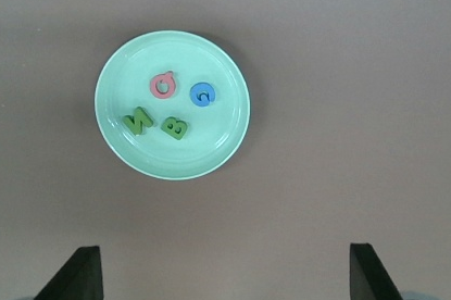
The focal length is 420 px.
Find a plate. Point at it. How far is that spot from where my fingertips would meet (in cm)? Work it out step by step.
Where the fingertips would meet: pixel (225, 251), depth ≈ 16.4 cm
Plate: pixel (172, 102), depth ≈ 55.9 cm
Forward = object depth − fingertip depth = 55.9 − 16.4 = 39.5 cm
Right of the fingertips ≈ -9.7 cm
Down from the fingertips ≈ -5.4 cm
Straight-line distance = √(forward² + right² + down²) = √(39.5² + (-9.7)² + (-5.4)²) = 41.0 cm
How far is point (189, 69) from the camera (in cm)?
54.8
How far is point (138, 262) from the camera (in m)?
0.621
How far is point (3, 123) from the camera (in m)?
0.565
